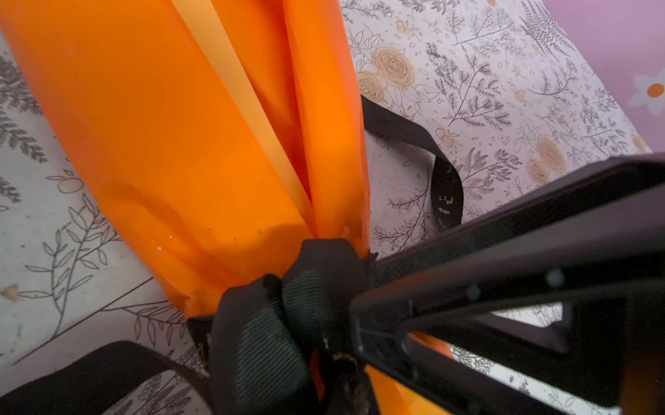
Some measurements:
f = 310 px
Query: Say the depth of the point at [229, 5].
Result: 137 mm
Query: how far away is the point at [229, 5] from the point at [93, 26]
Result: 50 mm
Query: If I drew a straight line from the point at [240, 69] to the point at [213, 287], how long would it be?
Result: 80 mm
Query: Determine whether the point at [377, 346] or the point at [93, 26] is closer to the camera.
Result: the point at [377, 346]
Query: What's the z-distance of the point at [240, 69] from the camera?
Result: 126 mm
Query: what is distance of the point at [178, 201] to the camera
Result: 110 mm
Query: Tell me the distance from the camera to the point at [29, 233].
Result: 126 mm
